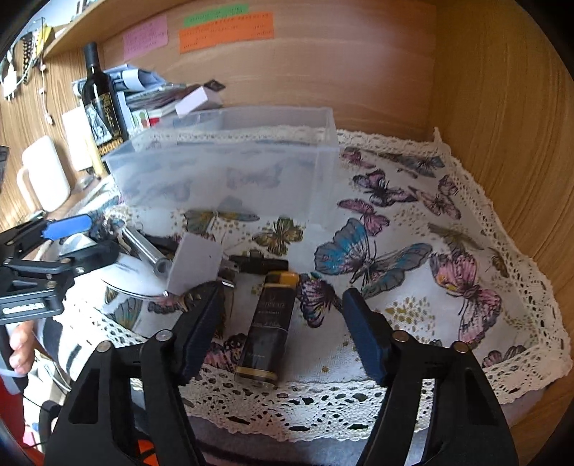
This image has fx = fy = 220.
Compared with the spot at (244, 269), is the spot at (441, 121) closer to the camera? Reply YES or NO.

NO.

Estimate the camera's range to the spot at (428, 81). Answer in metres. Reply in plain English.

Approximately 0.272 meters.

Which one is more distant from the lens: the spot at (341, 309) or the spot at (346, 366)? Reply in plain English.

That's the spot at (341, 309).

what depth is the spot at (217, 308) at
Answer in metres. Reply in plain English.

About 0.096 meters.

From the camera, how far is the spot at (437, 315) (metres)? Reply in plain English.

0.115 meters from the camera.

